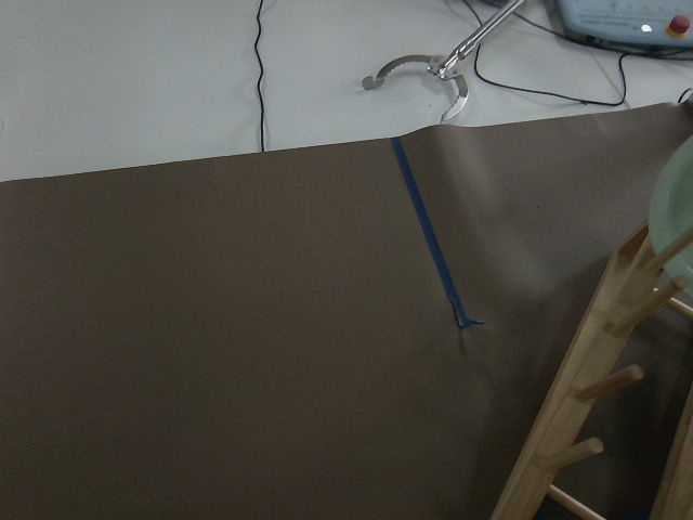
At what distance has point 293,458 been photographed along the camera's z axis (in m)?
0.366

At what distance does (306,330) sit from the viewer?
16.49 inches

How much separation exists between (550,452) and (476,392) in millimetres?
66

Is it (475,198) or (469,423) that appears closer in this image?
(469,423)

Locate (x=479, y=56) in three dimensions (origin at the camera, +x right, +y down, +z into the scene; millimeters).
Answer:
(202, -315, 771)

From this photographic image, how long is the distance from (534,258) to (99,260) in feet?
1.286

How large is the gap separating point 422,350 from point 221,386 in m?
0.163

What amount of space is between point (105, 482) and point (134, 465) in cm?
2.1

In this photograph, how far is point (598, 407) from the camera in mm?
399

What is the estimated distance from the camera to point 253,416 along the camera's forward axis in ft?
1.246

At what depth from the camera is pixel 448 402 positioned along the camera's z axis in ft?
1.290

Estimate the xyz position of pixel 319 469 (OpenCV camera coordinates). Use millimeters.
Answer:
(-20, 149, 364)

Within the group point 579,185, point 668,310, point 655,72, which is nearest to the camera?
point 668,310

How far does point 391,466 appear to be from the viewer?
0.367 metres

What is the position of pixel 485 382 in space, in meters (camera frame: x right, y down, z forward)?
(0.111, 0.096, 0.403)

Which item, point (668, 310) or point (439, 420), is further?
point (668, 310)

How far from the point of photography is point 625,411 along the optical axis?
1.310ft

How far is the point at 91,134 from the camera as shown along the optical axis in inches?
23.86

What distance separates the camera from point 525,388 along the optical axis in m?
0.402

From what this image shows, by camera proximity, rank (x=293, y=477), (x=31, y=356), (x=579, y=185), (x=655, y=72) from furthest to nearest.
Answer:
(x=655, y=72)
(x=579, y=185)
(x=31, y=356)
(x=293, y=477)

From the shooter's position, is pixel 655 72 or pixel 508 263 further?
pixel 655 72

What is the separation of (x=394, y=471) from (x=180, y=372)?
180mm

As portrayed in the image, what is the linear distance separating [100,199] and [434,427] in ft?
1.196
